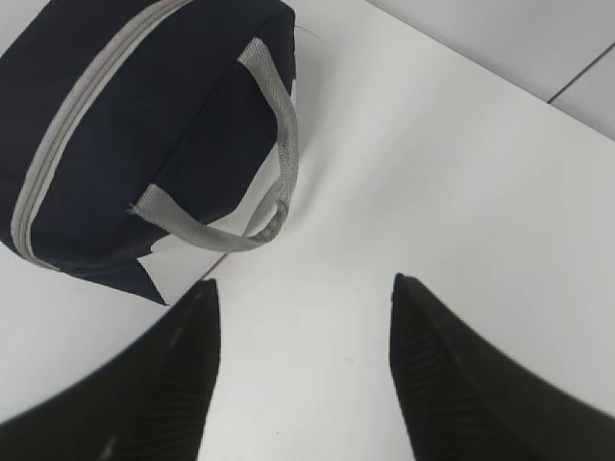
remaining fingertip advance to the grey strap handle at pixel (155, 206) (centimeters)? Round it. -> 14 centimetres.
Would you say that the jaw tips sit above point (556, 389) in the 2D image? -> Yes.
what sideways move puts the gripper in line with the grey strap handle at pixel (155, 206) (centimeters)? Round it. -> Left by 8 centimetres.
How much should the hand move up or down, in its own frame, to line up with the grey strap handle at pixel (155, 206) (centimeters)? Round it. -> Down by 3 centimetres.
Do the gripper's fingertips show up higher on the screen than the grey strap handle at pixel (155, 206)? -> No.
